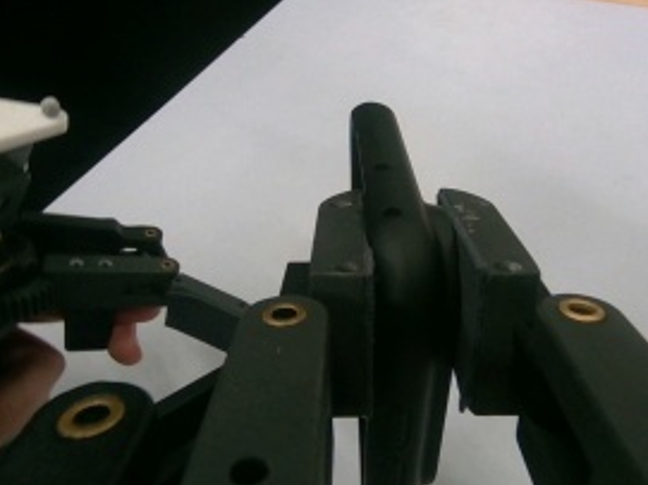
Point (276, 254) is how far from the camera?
Roughly 33.5 centimeters.

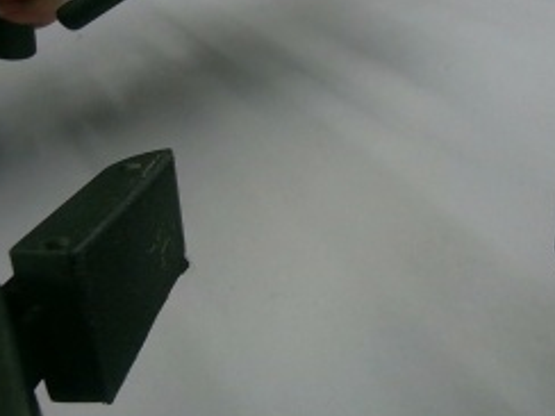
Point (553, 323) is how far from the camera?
Roughly 16.2 centimeters.

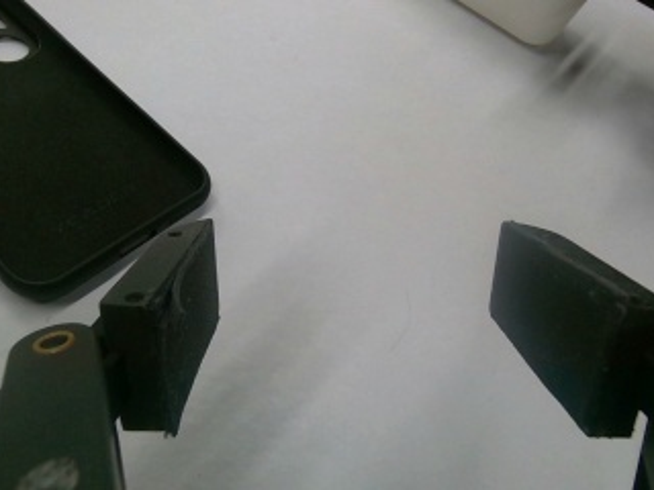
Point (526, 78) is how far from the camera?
Roughly 31.0 centimeters.

